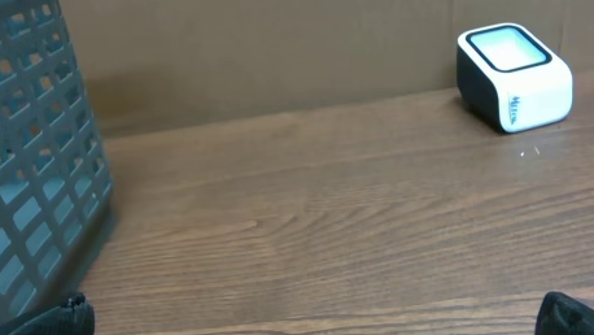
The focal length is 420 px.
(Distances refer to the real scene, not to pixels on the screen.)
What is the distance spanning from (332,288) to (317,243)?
5.4 cm

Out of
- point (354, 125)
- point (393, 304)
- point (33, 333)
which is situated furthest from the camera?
point (354, 125)

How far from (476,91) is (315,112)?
0.215 meters

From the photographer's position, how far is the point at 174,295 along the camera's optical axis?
13.43 inches

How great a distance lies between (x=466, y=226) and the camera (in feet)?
1.132

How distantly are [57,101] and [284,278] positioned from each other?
235 mm

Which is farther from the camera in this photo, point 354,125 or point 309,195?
point 354,125

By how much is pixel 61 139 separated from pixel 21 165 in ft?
0.208

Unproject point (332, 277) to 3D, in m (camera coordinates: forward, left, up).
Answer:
(0.327, -0.028, -0.085)

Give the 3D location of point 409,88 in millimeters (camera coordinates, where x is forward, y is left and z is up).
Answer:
(605, -163, 114)

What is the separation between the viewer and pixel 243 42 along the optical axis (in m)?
0.584

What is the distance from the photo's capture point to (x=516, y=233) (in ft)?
1.078

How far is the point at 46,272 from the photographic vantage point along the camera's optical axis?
0.320m

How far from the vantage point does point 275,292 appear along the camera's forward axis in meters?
0.323

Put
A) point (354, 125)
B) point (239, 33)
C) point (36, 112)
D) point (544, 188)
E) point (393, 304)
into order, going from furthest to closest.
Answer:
point (239, 33), point (354, 125), point (544, 188), point (36, 112), point (393, 304)

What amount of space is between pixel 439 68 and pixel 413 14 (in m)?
0.085

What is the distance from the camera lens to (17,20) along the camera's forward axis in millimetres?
315

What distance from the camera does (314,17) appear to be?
0.562m

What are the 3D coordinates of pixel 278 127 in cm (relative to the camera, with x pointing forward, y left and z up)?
(57.4, 2.5, 5.4)

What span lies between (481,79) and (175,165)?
0.378 meters

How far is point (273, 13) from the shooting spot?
0.562 m

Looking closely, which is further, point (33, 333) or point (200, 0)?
point (200, 0)
